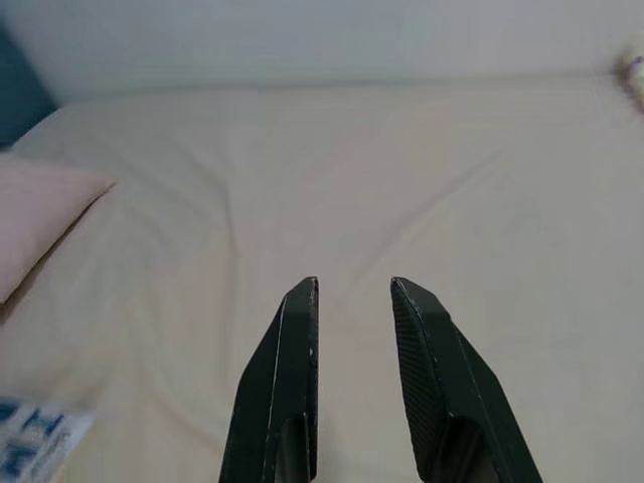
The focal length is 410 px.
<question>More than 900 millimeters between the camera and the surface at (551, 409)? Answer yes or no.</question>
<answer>No</answer>
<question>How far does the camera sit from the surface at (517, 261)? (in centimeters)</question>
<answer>Around 50.3 centimeters.</answer>
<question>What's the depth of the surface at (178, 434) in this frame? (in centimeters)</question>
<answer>About 40.8 centimeters from the camera.</answer>
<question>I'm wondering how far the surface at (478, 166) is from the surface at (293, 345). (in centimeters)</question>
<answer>About 63.0 centimeters, straight-line.</answer>
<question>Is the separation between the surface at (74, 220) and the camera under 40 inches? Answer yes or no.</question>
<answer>Yes</answer>
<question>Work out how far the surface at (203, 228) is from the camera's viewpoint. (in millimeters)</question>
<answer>It's about 618 millimeters away.</answer>
